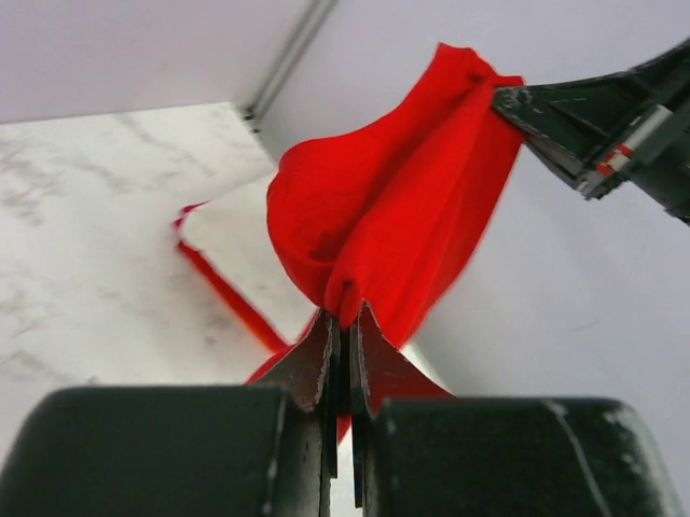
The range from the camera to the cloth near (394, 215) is 15.2 centimetres.
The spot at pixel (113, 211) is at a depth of 51.3 centimetres.
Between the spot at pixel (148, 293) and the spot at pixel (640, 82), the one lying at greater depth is the spot at pixel (148, 293).
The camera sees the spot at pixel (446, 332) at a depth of 73.4 centimetres.
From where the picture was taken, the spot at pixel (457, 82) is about 26.5 centimetres away.
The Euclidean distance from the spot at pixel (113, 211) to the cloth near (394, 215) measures 47.5 centimetres.
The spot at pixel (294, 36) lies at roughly 67.7 centimetres from the camera.
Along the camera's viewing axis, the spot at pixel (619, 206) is 52.0 centimetres out.
